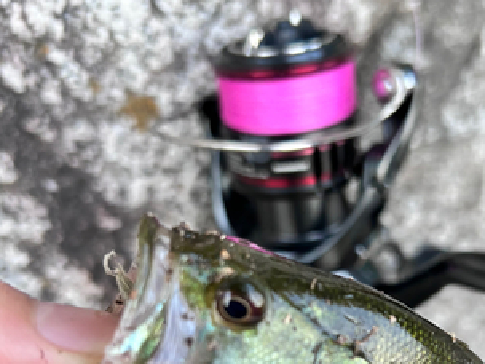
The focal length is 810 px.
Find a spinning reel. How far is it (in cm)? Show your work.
Location: (303, 142)
Endpoints: (291, 15), (323, 267)
Size in pixels = sqrt((323 - 291)^2 + (267 - 15)^2) = 254 px
Actual size ≈ 7.4 cm
Distance from the camera = focal length * actual size / size in pixels = 810 * 7.4 / 254 = 23.6 cm
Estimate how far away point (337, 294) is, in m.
0.171
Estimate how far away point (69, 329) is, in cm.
17.1
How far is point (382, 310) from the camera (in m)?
0.175
